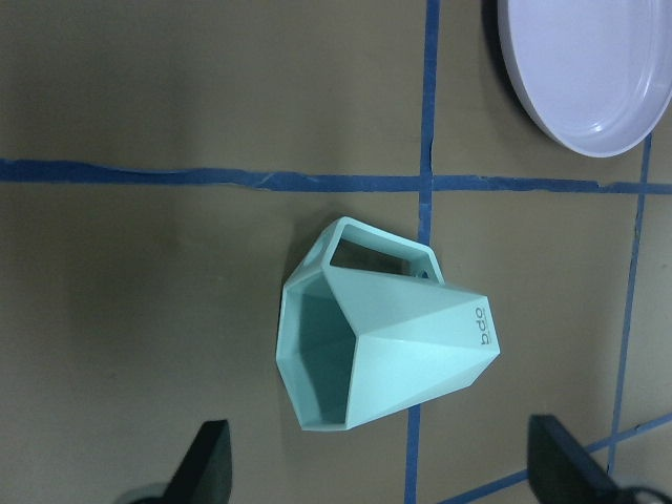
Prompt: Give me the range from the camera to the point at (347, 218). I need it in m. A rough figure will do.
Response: Roughly 0.27 meters.

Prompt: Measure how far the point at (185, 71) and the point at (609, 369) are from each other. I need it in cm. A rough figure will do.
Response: About 43 centimeters.

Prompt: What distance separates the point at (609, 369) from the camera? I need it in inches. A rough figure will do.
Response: About 17 inches.

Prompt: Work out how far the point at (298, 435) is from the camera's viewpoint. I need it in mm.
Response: About 292 millimeters.

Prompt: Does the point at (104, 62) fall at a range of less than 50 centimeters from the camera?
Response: Yes

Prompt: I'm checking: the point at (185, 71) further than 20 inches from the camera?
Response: No

